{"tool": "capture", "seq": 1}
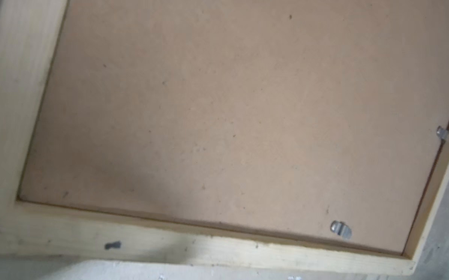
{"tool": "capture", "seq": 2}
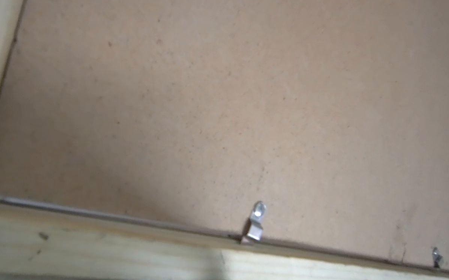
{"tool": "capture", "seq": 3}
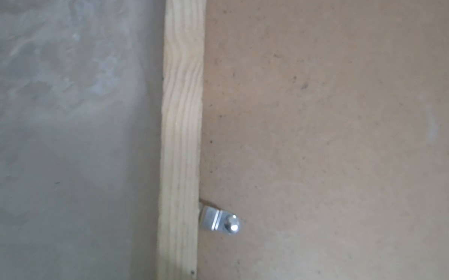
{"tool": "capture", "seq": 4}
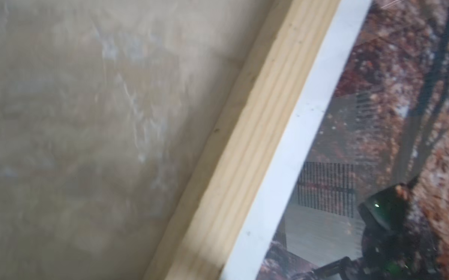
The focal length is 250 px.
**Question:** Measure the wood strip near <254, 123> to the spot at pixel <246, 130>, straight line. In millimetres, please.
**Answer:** 4

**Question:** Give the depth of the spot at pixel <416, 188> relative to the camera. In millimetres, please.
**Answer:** 169

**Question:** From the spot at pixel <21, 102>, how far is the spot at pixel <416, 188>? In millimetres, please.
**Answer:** 204

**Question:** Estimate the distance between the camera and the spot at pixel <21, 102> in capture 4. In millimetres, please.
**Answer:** 77

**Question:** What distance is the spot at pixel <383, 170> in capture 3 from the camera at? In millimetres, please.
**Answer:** 118

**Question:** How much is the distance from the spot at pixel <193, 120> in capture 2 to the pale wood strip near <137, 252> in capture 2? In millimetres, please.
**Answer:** 53

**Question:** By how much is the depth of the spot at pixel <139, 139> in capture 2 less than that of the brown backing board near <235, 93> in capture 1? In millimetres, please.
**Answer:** 32

